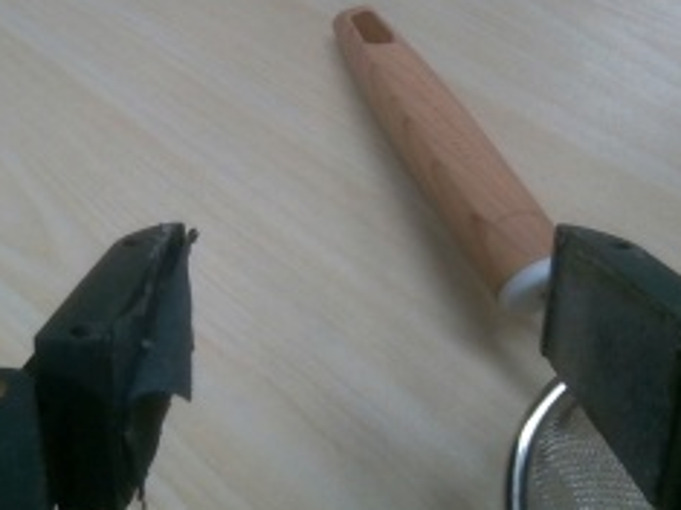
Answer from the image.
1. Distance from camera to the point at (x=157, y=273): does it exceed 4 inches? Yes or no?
no
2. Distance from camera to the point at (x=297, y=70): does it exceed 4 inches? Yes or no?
yes
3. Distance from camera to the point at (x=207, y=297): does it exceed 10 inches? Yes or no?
no
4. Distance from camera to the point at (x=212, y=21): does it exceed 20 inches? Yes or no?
no
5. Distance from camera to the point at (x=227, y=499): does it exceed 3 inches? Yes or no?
yes
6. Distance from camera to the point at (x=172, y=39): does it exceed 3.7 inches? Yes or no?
yes
